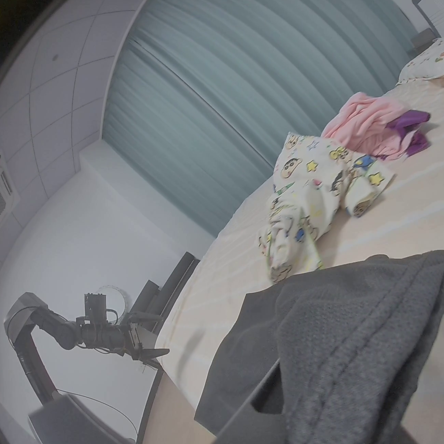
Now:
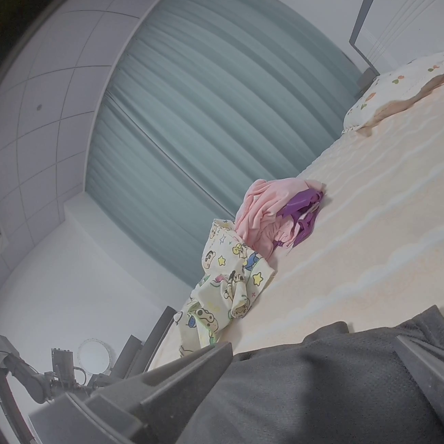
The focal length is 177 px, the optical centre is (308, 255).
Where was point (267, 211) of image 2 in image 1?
[378, 119]
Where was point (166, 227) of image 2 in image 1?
[190, 171]
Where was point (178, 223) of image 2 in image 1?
[204, 167]
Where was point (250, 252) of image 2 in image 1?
[359, 155]
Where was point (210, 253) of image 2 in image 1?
[293, 161]
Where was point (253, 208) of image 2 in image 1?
[359, 115]
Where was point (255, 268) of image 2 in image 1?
[372, 169]
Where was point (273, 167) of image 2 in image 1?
[315, 112]
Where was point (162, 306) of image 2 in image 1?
[181, 252]
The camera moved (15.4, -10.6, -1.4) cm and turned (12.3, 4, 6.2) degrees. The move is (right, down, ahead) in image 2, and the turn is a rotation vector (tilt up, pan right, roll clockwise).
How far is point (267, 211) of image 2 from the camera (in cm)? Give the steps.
Match in image 1: (378, 119)
Lens distortion: too large to triangulate
Depth ~ 31.5 cm
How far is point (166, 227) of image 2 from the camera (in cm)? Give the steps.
Match in image 1: (190, 171)
Lens distortion: too large to triangulate
Depth ~ 183.7 cm
